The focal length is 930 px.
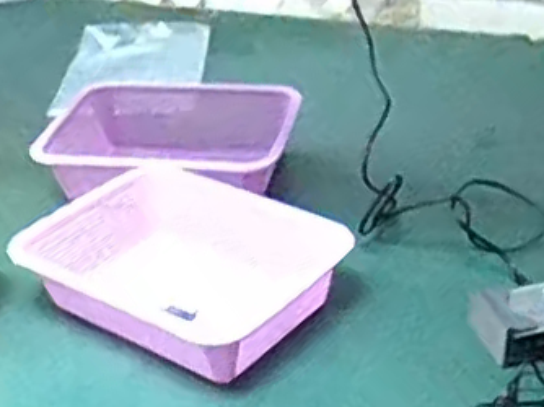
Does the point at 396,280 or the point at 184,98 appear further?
the point at 184,98

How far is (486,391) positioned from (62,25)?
1.038 metres

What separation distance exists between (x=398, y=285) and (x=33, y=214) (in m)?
0.450

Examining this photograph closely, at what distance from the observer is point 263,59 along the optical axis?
150.4 cm

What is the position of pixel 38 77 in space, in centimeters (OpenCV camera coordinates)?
(-33.9, -18.1, 138.8)

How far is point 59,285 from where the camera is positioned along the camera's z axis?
897 mm

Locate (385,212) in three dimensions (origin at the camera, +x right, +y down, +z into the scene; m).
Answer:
(0.125, 0.010, 1.029)

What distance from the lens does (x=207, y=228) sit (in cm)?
97.0

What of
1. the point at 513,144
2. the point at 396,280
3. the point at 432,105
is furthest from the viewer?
the point at 432,105

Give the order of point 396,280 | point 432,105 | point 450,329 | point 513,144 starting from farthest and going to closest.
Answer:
1. point 432,105
2. point 513,144
3. point 396,280
4. point 450,329

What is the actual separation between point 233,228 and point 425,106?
0.472m

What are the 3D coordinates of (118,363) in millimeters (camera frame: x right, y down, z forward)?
(-146, 152, 878)

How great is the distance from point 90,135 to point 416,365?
581 millimetres

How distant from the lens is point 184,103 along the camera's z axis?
1276mm

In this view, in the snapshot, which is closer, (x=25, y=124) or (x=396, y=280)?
(x=396, y=280)

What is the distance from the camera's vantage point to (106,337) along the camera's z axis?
0.911m

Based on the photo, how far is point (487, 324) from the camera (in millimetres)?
837

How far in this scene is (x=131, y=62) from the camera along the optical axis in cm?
141.8

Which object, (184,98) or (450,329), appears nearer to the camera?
(450,329)

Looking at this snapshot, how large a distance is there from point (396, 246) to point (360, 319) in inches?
4.95

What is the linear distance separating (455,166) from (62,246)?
538 mm

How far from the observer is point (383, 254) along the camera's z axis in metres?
0.992

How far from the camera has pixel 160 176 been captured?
3.327ft
